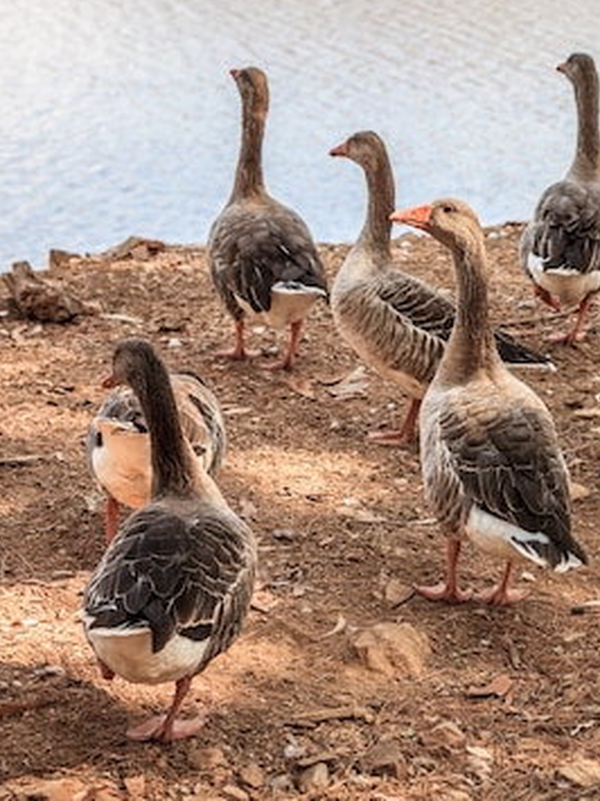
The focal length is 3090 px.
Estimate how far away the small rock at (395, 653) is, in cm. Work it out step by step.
Edges: (349, 648), (431, 648)
True size ≈ 25.4 cm
Apparent size = 431 − 349 = 82 px
Distance = focal length × true size ÷ apparent size = 3090 × 25.4 ÷ 82 = 957.1 cm
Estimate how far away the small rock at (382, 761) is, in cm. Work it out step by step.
Edges: (361, 762), (407, 762)
True size ≈ 12.7 cm
Apparent size = 407 − 361 = 46 px
Distance = focal length × true size ÷ apparent size = 3090 × 12.7 ÷ 46 = 853.1 cm
